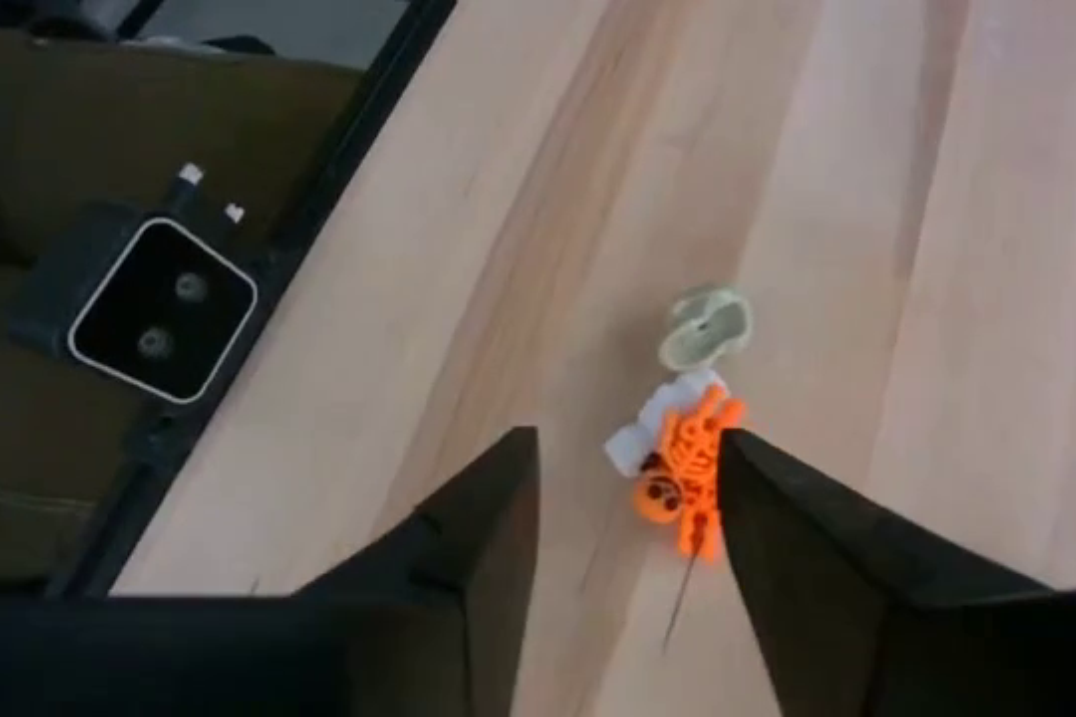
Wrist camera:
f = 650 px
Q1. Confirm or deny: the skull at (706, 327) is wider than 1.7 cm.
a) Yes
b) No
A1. a)

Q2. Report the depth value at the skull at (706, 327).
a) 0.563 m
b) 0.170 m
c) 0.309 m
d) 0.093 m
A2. b)

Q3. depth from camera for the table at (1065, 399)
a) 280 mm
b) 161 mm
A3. b)

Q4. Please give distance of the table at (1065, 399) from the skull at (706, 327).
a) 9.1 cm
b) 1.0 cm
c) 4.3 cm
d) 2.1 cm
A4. a)

